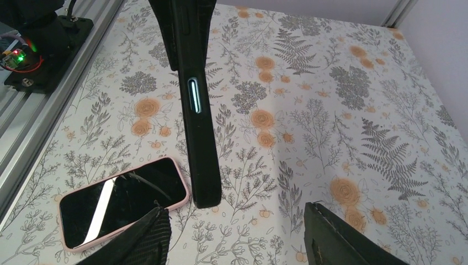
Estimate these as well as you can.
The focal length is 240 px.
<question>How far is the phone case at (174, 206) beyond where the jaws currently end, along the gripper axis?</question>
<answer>Still 16.1 centimetres.</answer>
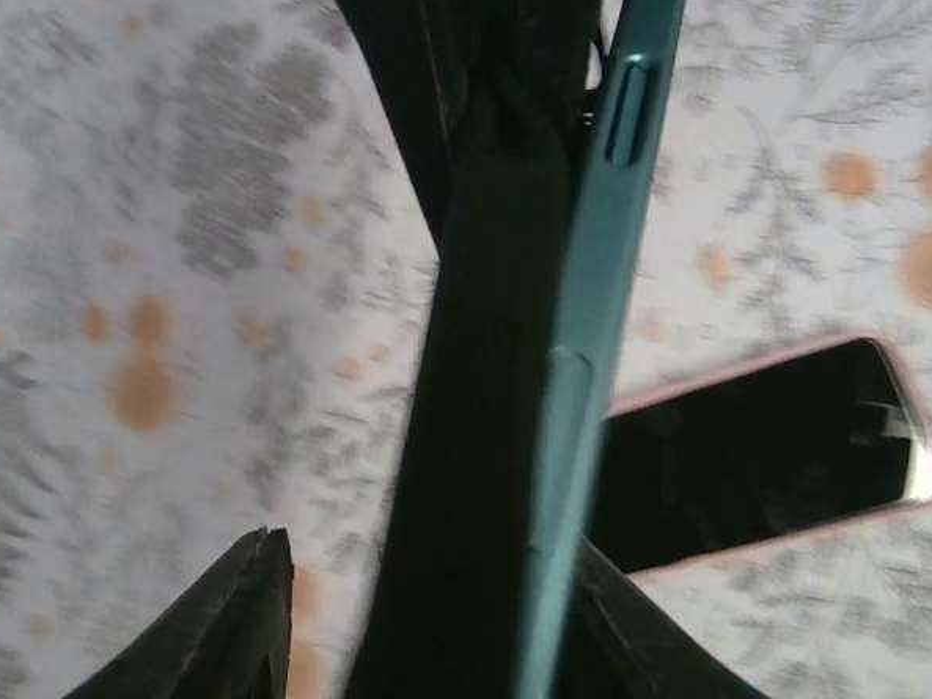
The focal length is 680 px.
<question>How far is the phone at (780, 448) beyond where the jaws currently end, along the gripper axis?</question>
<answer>Still 16.4 centimetres.</answer>
